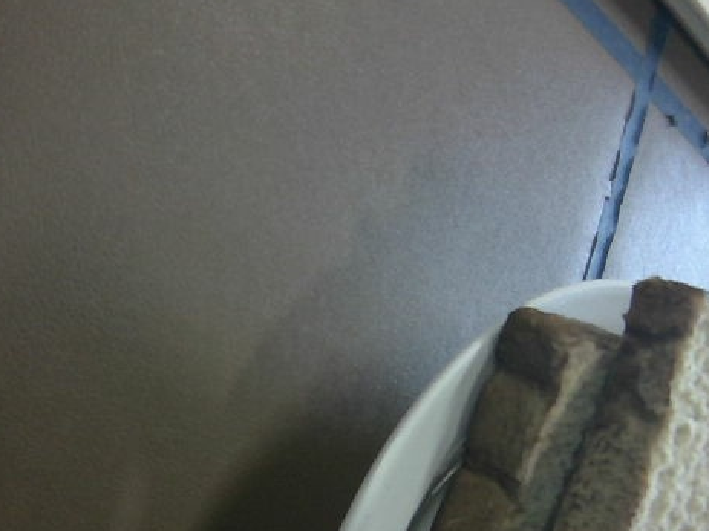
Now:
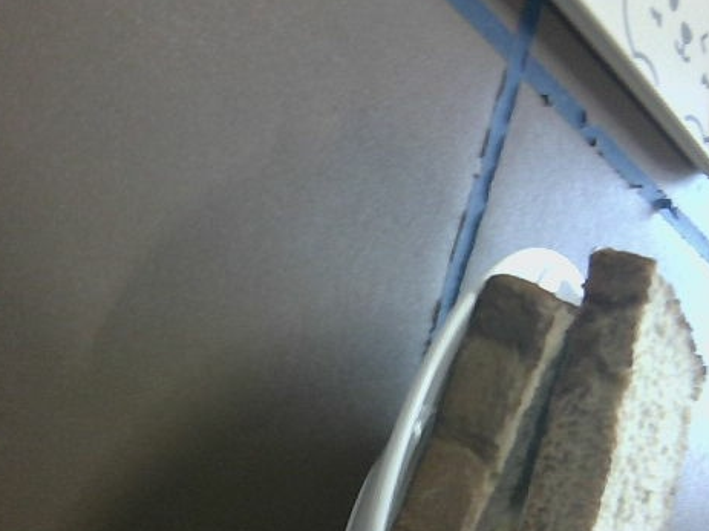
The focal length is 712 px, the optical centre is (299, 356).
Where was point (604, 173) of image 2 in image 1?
out of view
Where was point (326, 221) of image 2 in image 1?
[470, 245]
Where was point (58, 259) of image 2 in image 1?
[232, 287]
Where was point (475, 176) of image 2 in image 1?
[606, 199]
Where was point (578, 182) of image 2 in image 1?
[699, 203]
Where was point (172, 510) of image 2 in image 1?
out of view
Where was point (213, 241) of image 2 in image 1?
[368, 267]
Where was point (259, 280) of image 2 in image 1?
[408, 306]
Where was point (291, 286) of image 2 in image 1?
[437, 312]
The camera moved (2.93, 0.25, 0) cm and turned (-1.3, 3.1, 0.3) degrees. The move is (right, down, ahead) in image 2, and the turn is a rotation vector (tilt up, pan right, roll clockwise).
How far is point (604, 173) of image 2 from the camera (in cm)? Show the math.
In image 1: out of view, so can't triangulate
Estimated depth ≈ 29.1 cm
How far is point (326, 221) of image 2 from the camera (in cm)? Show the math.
In image 1: (470, 245)
Lens distortion: small
With the camera's turn undone = (470, 245) rotated by (1.3, -3.1, -0.3) degrees = (430, 229)
Disparity in x = 430 − 326 = 104 px
Pixels from centre = 430 − 299 = 131 px
Depth = (focal length × move right − pixels from centre × move ahead) / disparity = (712 × 2.93 − 131 × 0) / 104 = (2086.16 − 0) / 104 = 2086.16 / 104 = 20.1 cm
